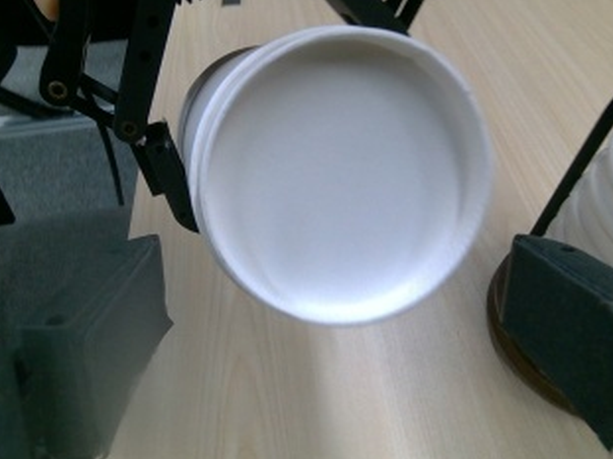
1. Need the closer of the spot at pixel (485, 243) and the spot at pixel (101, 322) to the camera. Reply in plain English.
Between the spot at pixel (485, 243) and the spot at pixel (101, 322), the one closer to the camera is the spot at pixel (101, 322).
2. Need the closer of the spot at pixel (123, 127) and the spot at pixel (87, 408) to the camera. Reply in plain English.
Between the spot at pixel (123, 127) and the spot at pixel (87, 408), the one closer to the camera is the spot at pixel (87, 408).
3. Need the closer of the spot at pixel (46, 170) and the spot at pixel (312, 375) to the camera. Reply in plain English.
Between the spot at pixel (46, 170) and the spot at pixel (312, 375), the one closer to the camera is the spot at pixel (312, 375).
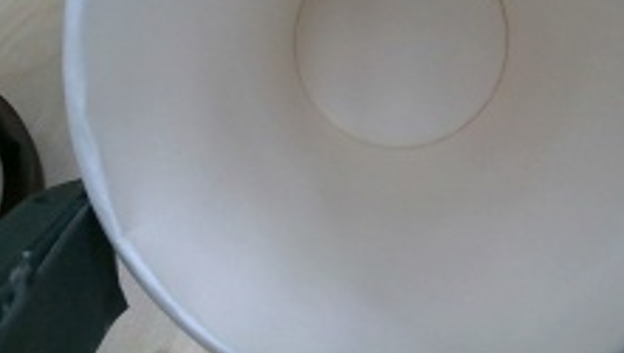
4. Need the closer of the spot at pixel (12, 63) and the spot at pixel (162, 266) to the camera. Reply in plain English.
Between the spot at pixel (12, 63) and the spot at pixel (162, 266), the one closer to the camera is the spot at pixel (162, 266).
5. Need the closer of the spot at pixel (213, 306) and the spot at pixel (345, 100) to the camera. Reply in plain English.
Between the spot at pixel (213, 306) and the spot at pixel (345, 100), the one closer to the camera is the spot at pixel (213, 306).
